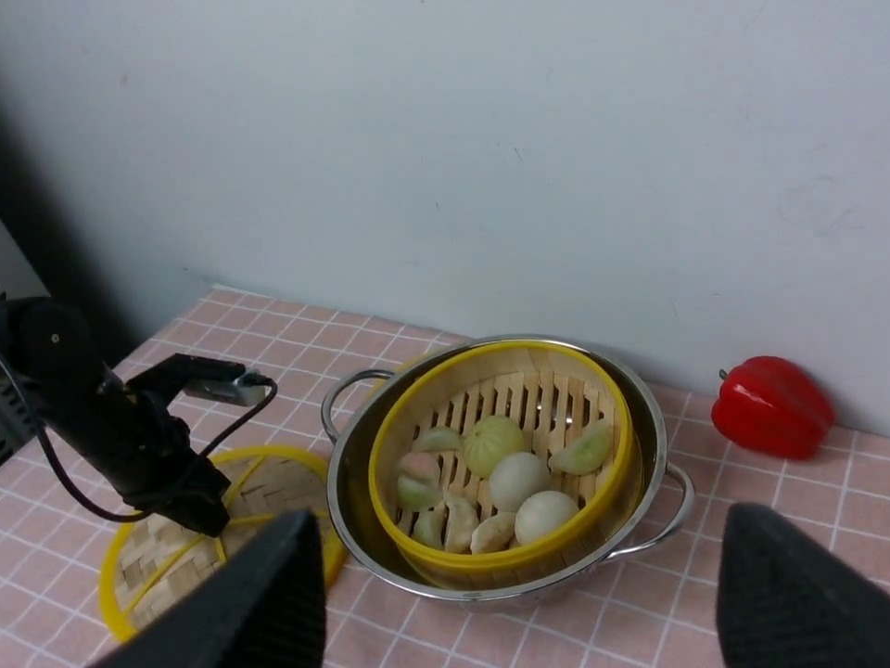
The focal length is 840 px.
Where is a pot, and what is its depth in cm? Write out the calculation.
Position in the image: (362, 534)
Opposite edges: (332, 520), (665, 429)
Apparent size = sqrt((665 - 332)**2 + (520 - 429)**2) = 345 px
Physical size ~ 27.5 cm
Distance from the camera = focal length * physical size / apparent size = 840 * 27.5 / 345 = 67.0 cm
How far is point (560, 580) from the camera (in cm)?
59.0
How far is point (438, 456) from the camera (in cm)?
70.7
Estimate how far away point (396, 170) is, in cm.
77.9
